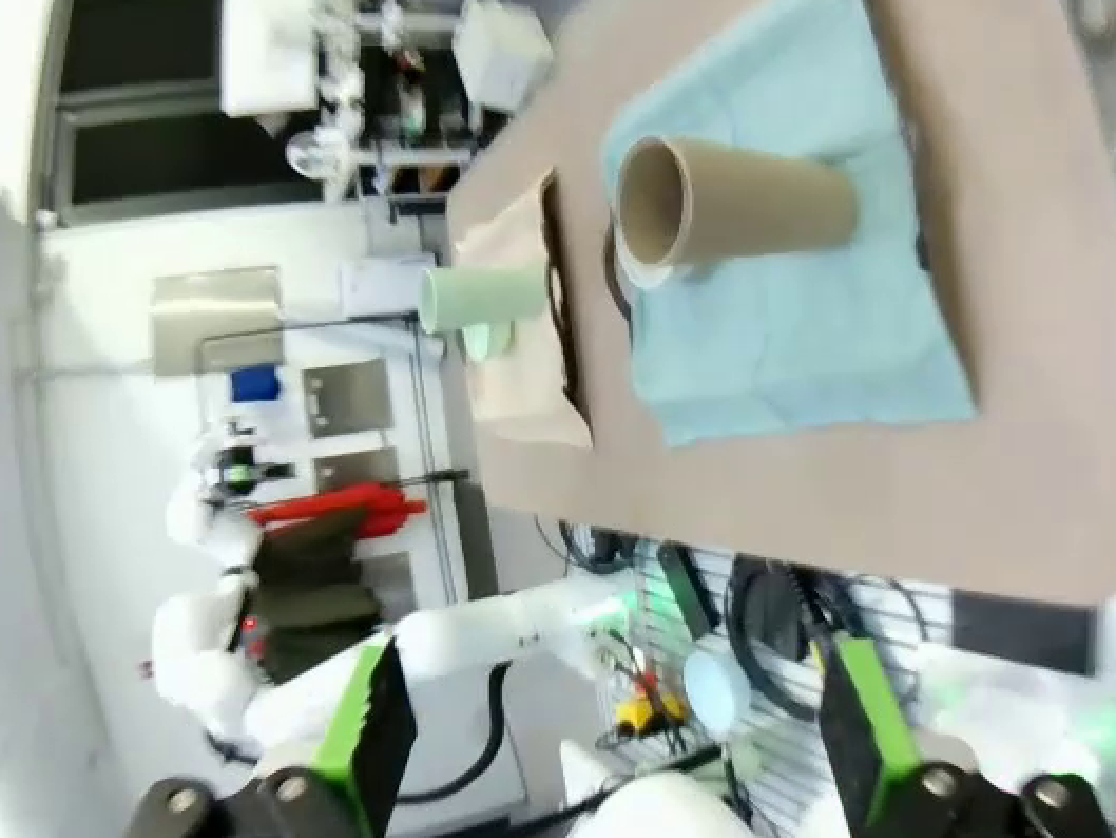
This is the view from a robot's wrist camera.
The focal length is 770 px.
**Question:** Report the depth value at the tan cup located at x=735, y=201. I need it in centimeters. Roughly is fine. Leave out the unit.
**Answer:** 45

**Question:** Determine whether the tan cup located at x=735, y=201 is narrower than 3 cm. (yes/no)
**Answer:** No.

